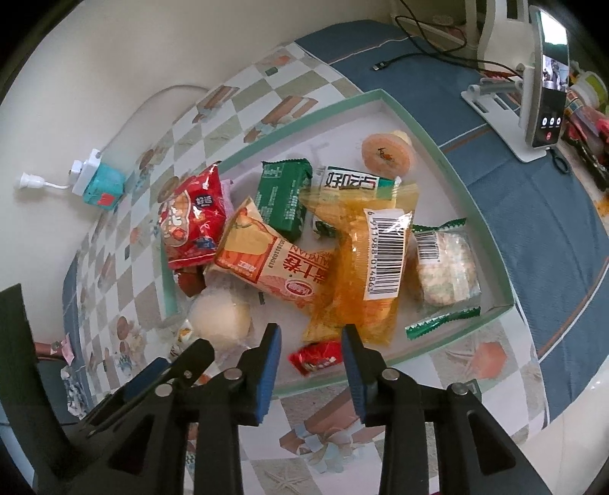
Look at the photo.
Is the red candy located at 316,356 in excess of 7 centimetres from the lens? True or false?
True.
Work out which of the surface at 249,223 and the surface at 337,211 is closer to the camera.
The surface at 337,211.
How long would a straight line from the surface at 495,216 to the red candy located at 316,356 be?
18.9 centimetres.
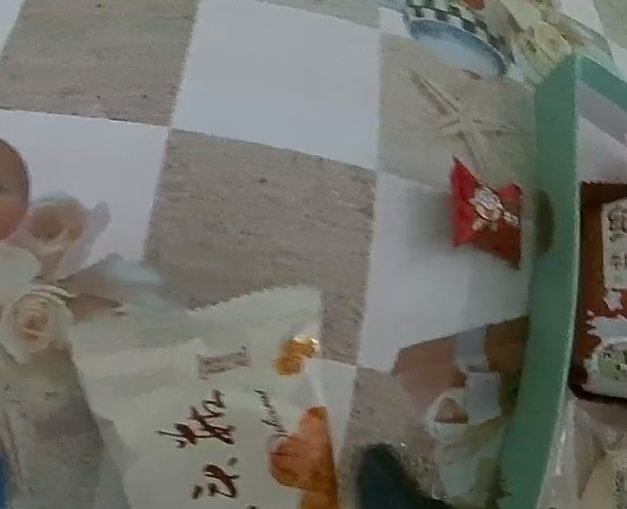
Is the teal-rimmed tray located at 537,342 in excess of 27 centimetres from the lens? True or false?
False.
Work out which of the surface at 369,119 and the surface at 116,199 is closer to the camera.
The surface at 116,199.
How long would a straight line from the surface at 116,199 to the small red candy packet located at 483,211 be?
10.9 centimetres.
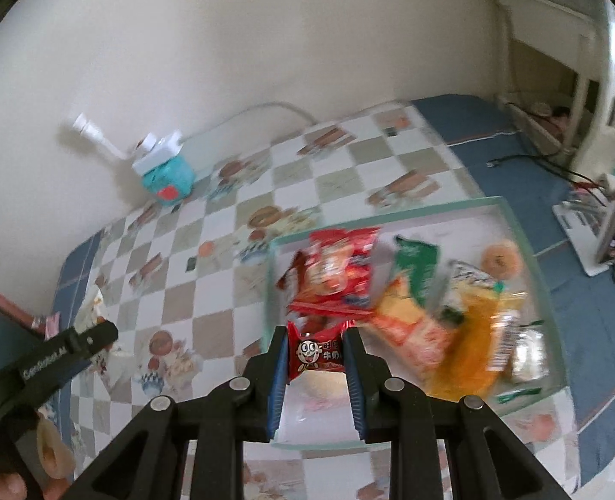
Is the small red candy packet located at 315,352 in excess of 20 centimetres from the lens? True or false?
False.
Work out which of the surface at 372,342 and the surface at 162,201 is closer to the camera.
The surface at 372,342.
How long would a straight line from the surface at 372,342 to the small red candy packet located at 315,352 be?
13.8 centimetres.
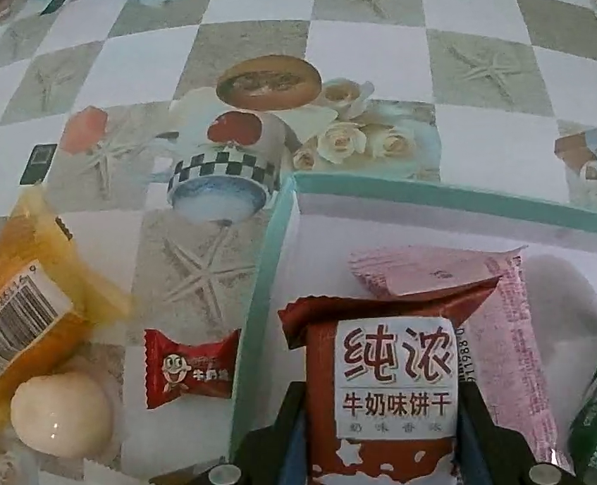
Is the checked cloth located at 452,11 in excess of 10 centimetres from the lens? True or false?
True.
Work out which of the brown biscuit pack located at 392,420 and the surface at 391,0 is closer to the camera.
The brown biscuit pack located at 392,420.
How long would a straight line from the brown biscuit pack located at 392,420 to the surface at 493,103 be?
17.3 centimetres.
